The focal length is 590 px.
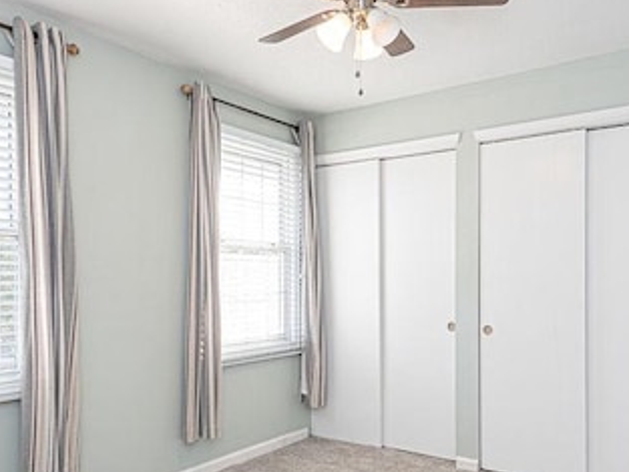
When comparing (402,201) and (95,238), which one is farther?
(402,201)

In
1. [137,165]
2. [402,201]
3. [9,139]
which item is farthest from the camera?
[402,201]

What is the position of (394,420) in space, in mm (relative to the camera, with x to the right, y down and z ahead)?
(590, 1353, 4133)

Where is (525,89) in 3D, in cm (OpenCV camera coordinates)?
(131, -89, 368)

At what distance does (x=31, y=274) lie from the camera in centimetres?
270

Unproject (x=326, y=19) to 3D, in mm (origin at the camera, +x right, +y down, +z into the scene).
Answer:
(52, -823, 2333)

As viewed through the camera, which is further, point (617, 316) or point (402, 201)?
point (402, 201)

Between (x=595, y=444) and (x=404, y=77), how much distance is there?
8.27 feet

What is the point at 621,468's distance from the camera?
10.5 feet

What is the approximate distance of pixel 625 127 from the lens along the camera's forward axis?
333cm

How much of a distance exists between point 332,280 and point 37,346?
2.32 metres

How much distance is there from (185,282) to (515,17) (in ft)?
7.53

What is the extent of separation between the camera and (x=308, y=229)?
442 centimetres

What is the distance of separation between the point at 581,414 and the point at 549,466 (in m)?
0.39

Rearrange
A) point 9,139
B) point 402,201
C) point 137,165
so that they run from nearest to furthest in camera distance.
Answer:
point 9,139, point 137,165, point 402,201

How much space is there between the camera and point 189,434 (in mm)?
3407

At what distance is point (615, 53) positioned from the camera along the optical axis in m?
3.37

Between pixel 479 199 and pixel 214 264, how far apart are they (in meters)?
1.75

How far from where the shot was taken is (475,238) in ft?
12.6

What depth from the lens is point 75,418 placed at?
2.83 metres

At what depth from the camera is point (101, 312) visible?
10.1 feet

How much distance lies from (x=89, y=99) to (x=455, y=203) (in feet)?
7.57
